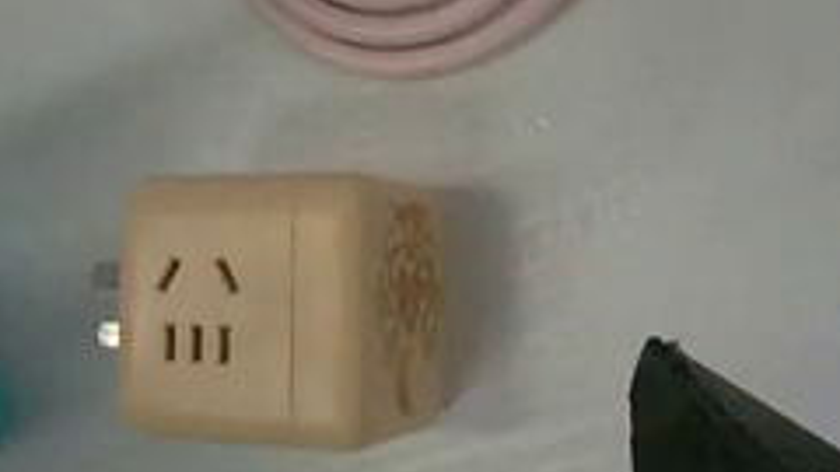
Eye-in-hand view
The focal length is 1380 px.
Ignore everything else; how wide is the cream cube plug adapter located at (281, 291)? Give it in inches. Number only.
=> 2.9
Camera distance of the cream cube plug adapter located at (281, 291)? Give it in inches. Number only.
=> 11.0
